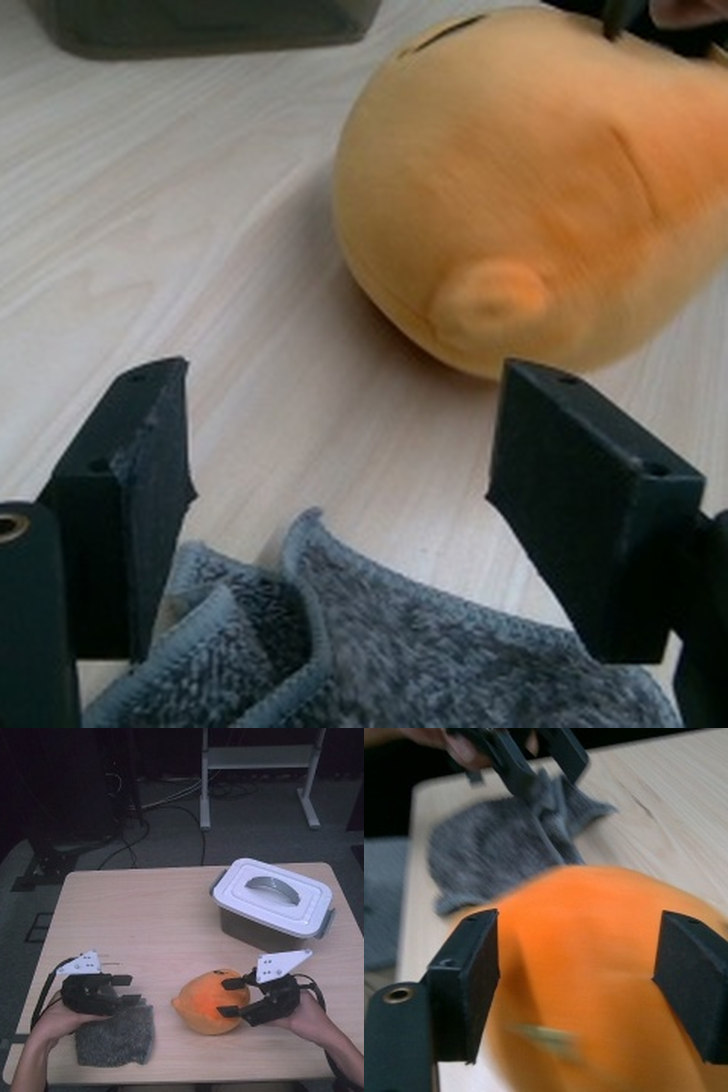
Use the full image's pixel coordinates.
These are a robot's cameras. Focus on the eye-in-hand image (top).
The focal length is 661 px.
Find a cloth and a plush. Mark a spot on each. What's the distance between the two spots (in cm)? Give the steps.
Cloth: pixel (386, 662), depth ≈ 15.6 cm
Plush: pixel (553, 183), depth ≈ 17.7 cm
Offset in the image plane ≈ 12.9 cm
Depth offset = 17.7 - 15.6 = 2.1 cm
Straight-line distance = √(offset in the image plane² + depth offset²) = √(12.9² + 2.1²) = 13.1 cm
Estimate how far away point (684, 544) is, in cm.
7.2
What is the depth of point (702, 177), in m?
0.17
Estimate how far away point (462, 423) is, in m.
0.23
